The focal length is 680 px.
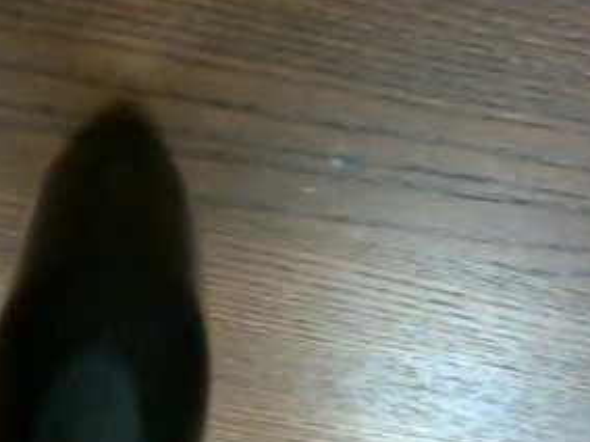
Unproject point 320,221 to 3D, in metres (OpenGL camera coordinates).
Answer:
(0.005, 0.000, -0.158)

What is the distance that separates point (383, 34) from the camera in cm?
14.3

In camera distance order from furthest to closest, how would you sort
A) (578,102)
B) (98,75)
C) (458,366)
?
(458,366)
(578,102)
(98,75)

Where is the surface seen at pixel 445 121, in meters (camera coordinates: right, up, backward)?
(0.030, 0.020, -0.153)

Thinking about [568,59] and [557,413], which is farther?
[557,413]

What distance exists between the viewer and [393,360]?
0.590ft

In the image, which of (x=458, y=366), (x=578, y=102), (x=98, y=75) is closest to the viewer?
(x=98, y=75)

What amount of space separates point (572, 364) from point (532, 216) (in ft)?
0.157

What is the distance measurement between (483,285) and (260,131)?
68 mm

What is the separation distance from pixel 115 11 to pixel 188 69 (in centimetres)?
1.8

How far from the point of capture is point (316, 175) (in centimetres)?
15.3

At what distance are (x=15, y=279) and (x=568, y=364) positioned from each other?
142mm

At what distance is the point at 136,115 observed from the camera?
5.48 inches

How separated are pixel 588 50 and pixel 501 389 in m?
0.087

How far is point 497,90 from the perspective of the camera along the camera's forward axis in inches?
5.99

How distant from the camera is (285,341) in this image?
172mm

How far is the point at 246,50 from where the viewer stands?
139 millimetres

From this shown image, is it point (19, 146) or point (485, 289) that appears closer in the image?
point (19, 146)

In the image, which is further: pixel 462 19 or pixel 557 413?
pixel 557 413

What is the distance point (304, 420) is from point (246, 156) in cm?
7.8

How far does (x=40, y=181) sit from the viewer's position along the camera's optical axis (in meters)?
0.141

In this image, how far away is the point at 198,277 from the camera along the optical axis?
6.23 inches

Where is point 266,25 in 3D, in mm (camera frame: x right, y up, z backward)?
(-6, 38, -137)
